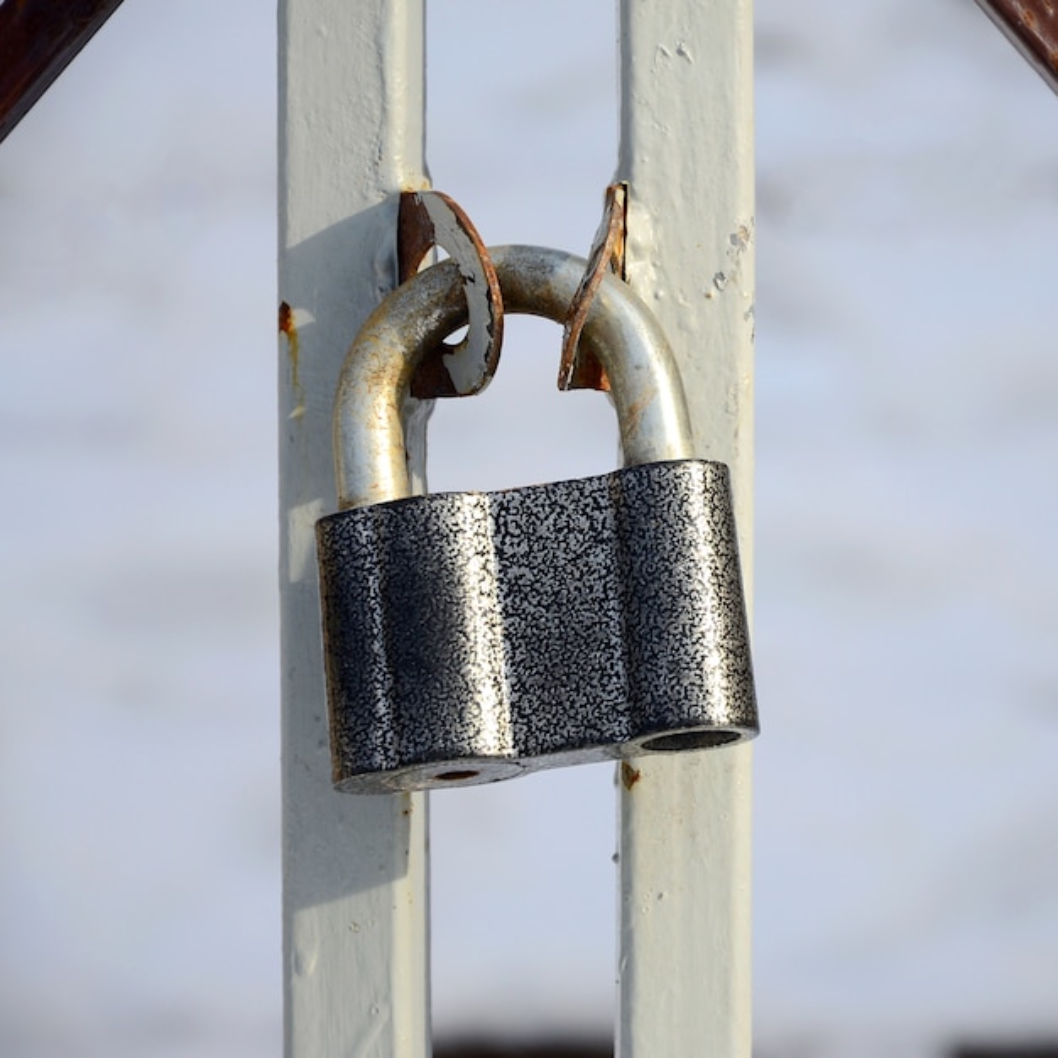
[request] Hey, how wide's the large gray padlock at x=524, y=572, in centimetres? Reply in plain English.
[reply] The real-world width of the large gray padlock at x=524, y=572 is close to 7.5 centimetres.
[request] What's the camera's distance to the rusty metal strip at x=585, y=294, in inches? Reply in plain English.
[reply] Seen from the camera, the rusty metal strip at x=585, y=294 lies at a depth of 16.3 inches.
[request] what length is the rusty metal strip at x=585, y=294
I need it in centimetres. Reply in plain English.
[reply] At its longest, the rusty metal strip at x=585, y=294 measures roughly 3.9 centimetres.
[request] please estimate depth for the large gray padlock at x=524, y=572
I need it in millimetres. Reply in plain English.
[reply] From the viewpoint of this photo, the large gray padlock at x=524, y=572 is 422 millimetres away.
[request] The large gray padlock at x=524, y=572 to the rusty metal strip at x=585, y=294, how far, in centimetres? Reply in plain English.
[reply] A straight line from the large gray padlock at x=524, y=572 to the rusty metal strip at x=585, y=294 would be 5.2 centimetres long.
